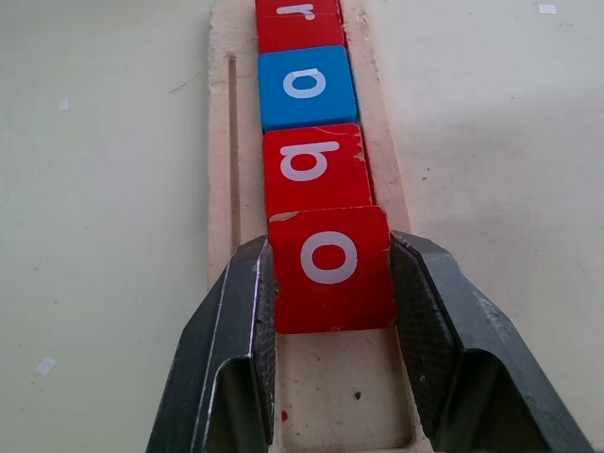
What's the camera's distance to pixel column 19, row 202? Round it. 0.13 m
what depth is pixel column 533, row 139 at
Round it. 0.12 m
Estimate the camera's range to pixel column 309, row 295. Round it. 0.09 m
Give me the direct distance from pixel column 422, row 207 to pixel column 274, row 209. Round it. 0.05 m
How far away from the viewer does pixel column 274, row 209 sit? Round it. 0.11 m
